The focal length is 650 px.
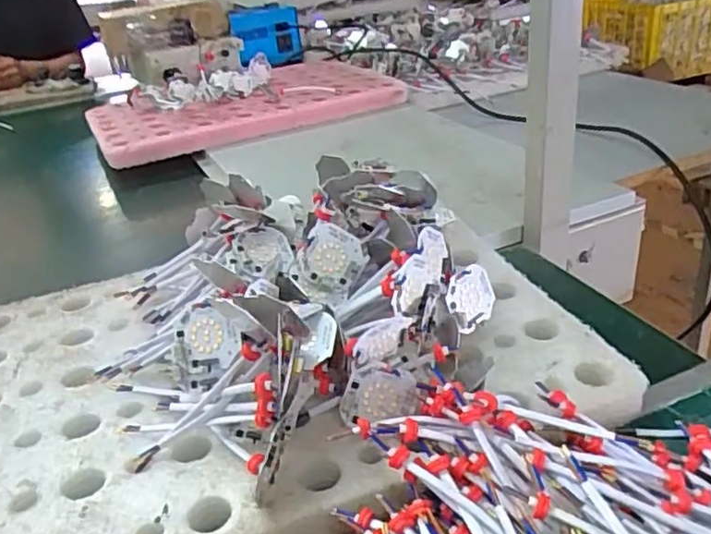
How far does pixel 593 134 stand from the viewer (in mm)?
1040

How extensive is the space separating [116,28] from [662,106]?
1115 millimetres

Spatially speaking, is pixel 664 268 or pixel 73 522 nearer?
pixel 73 522

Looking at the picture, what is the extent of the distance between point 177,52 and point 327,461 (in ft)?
4.098

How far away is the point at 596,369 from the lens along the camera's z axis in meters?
0.474

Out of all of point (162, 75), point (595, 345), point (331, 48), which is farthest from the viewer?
point (331, 48)

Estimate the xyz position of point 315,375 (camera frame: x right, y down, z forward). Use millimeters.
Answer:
(-28, 76, 457)

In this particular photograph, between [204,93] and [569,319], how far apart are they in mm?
942

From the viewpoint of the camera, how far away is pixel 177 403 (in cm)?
47.1

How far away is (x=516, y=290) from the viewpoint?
566mm

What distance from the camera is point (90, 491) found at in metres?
0.416

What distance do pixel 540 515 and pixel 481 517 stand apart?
29mm

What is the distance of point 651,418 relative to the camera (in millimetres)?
463

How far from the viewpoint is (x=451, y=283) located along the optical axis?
495mm

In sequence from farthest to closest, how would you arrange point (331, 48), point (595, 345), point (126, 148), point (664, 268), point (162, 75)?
point (664, 268), point (331, 48), point (162, 75), point (126, 148), point (595, 345)

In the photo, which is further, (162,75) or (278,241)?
(162,75)

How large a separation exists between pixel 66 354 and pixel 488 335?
0.353 m

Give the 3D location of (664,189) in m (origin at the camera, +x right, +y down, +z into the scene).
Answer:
(1.187, -0.296, 2.497)

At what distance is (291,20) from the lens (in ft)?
5.296

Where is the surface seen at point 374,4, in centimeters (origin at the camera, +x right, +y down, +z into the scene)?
(5.9, -82.0, 203.3)

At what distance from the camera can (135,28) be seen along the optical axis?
1.423m

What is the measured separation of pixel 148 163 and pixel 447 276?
0.721 m

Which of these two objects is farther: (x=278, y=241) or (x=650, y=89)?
(x=650, y=89)
